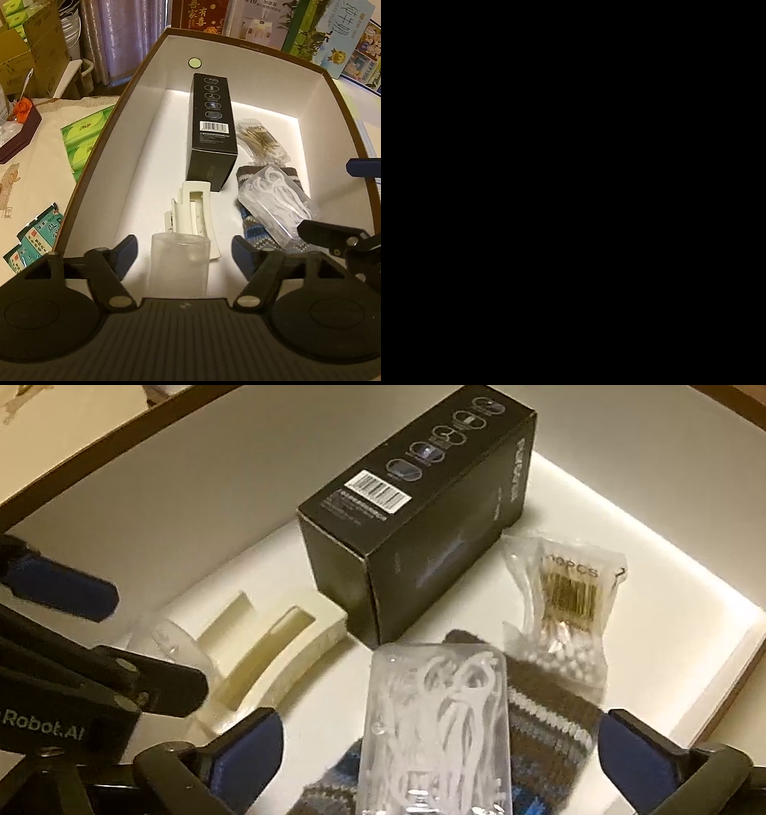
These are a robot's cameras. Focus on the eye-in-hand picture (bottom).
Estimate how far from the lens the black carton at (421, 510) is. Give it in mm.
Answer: Approx. 237mm
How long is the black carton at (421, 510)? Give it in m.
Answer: Approx. 0.134m
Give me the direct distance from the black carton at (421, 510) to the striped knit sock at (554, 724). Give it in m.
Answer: Approx. 0.108m
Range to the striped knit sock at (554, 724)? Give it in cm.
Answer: Approx. 24.0cm
